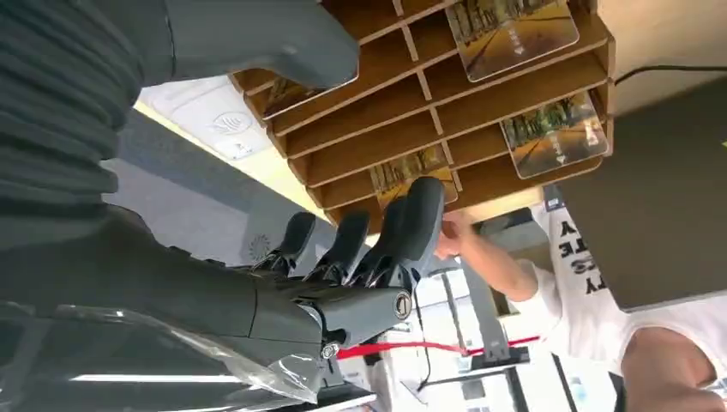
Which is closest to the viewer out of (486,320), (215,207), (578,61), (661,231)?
(578,61)

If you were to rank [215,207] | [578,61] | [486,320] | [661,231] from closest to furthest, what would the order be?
[578,61] → [661,231] → [215,207] → [486,320]

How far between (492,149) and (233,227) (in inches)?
83.24

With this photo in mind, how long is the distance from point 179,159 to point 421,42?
1578 millimetres

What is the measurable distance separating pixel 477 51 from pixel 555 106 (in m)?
0.074

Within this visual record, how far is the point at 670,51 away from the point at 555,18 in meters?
0.271

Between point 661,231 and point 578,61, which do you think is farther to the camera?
point 661,231

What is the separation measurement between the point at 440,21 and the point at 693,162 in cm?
30.6

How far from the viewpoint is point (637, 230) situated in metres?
0.320

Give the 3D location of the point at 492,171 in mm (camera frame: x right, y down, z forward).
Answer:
(92, -27, 266)

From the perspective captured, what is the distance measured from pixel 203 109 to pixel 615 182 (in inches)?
15.18

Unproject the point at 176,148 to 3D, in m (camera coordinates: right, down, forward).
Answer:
(-0.761, -0.241, 1.493)

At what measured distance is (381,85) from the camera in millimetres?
208

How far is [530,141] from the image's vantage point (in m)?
0.233

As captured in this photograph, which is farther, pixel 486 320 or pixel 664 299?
pixel 486 320

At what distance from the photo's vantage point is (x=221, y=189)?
1.810 m

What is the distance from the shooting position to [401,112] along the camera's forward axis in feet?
0.728

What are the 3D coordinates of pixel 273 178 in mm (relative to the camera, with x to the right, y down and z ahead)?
(-111, -37, 450)

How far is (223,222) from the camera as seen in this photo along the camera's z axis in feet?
6.872

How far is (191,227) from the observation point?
6.799 ft

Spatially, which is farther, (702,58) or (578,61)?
(702,58)

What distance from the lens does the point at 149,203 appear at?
1.797 meters

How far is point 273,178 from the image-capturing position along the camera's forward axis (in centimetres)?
45.3
